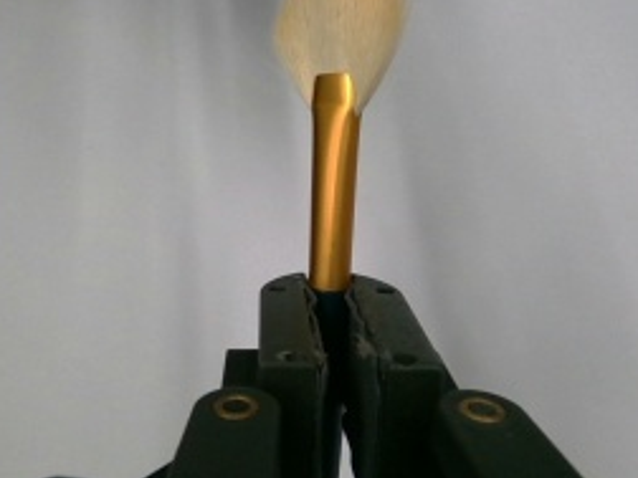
What would the gold ferrule measure tip to tip?
Answer: 3.6 cm
Tell me the distance from the viewpoint to the gold ferrule.
Answer: 9.2 cm
